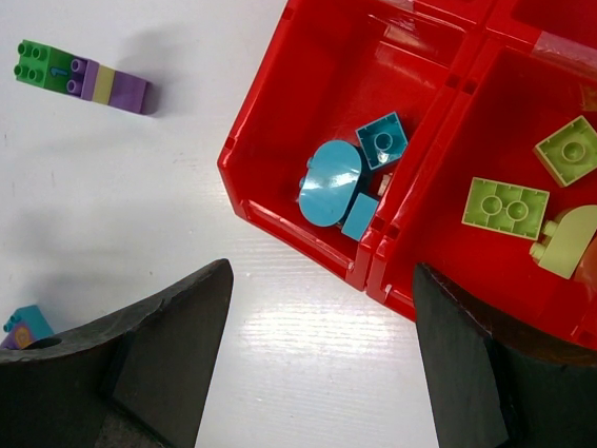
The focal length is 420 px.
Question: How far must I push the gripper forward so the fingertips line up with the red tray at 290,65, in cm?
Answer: 16.7 cm

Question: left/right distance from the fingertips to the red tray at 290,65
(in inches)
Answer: 1.0 in left

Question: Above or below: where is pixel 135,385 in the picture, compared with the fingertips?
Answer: below

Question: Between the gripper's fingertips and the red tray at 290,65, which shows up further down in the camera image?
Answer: the gripper's fingertips

